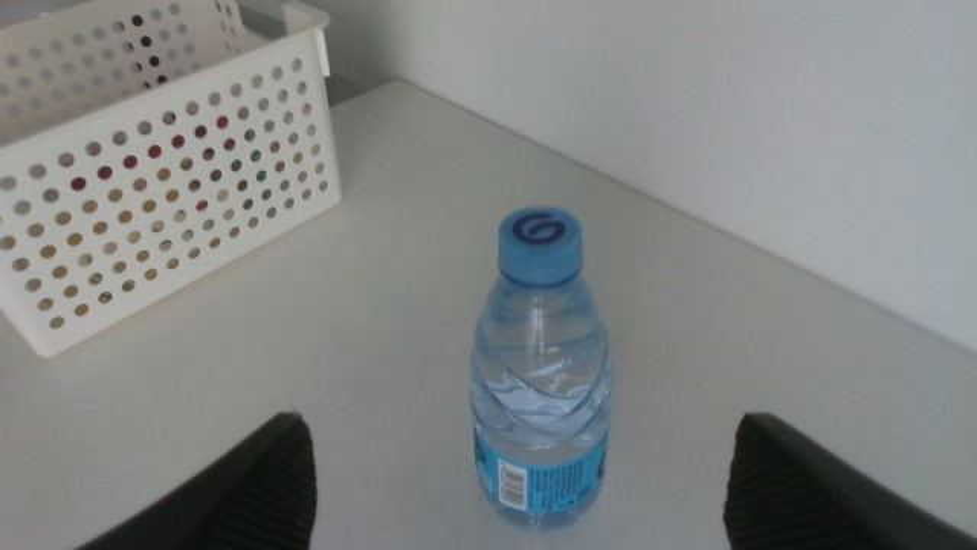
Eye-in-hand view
Camera view: the bottle left or right of the gripper?
Answer: right
Still short of the bottle after the jaws advance 10 inches straight ahead?
Answer: no
